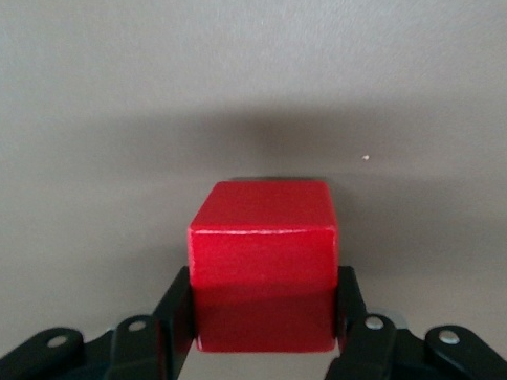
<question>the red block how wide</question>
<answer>About 1.9 in.</answer>
